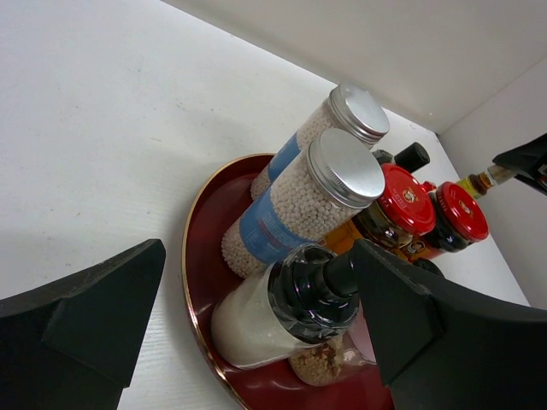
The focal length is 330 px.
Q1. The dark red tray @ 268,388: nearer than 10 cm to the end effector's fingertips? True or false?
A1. False.

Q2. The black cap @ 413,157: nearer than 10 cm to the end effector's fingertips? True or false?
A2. False.

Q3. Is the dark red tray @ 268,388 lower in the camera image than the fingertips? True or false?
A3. True.

